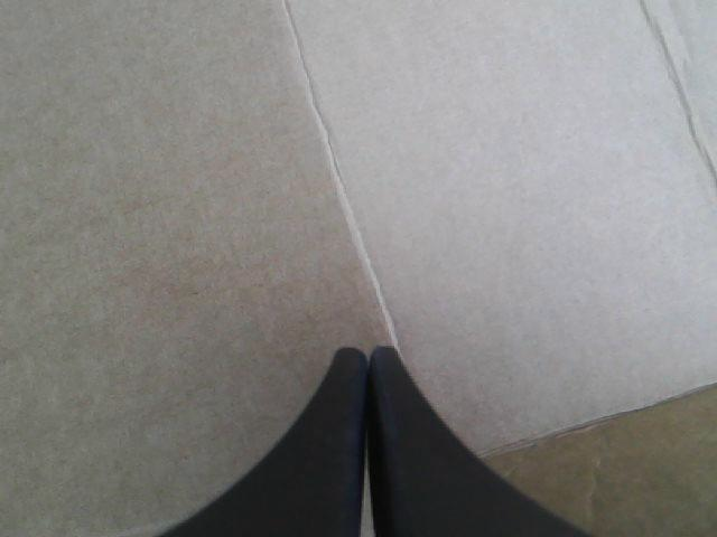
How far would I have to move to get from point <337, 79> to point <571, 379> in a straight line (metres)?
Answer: 0.116 metres.
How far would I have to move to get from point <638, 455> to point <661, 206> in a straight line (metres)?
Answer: 0.071 metres.
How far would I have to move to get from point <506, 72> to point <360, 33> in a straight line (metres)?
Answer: 0.047 metres.
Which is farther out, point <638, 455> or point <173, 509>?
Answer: Point <173, 509>.
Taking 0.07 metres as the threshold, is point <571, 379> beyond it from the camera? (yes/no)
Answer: Yes.
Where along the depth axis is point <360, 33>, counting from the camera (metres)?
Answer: 0.174 metres.
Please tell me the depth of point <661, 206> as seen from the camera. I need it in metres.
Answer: 0.160 metres.
